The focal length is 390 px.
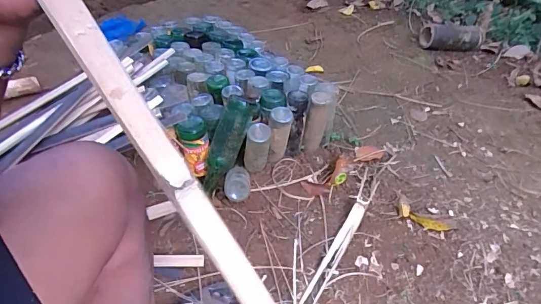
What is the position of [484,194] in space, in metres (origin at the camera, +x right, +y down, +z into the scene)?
(0.592, 0.118, 1.070)

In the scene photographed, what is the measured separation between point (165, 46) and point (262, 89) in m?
0.38

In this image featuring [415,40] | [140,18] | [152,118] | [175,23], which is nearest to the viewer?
[152,118]

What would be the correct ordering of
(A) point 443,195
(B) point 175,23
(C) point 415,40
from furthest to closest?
(C) point 415,40 > (B) point 175,23 > (A) point 443,195

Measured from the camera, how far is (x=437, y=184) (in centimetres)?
108.9

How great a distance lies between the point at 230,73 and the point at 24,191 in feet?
2.53

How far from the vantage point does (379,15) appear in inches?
76.58

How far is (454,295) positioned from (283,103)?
602 mm

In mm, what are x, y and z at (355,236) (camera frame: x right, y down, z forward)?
(205, 204, 934)

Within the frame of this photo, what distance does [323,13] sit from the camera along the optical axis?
1.92 metres

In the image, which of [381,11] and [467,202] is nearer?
[467,202]

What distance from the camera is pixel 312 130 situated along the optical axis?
3.562ft

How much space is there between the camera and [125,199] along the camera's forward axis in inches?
18.91

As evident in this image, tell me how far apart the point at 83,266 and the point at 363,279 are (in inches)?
23.98

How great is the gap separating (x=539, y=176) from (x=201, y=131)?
3.215 ft

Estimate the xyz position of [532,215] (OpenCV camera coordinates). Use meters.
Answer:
(0.694, 0.167, 1.024)

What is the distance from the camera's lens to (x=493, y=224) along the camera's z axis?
99.4 centimetres

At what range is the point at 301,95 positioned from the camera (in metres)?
1.03

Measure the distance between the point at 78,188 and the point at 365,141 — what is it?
919 millimetres

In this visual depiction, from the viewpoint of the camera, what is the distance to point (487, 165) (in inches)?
45.75

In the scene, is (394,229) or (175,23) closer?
(394,229)

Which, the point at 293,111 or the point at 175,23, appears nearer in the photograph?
the point at 293,111

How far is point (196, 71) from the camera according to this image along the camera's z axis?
3.666 feet
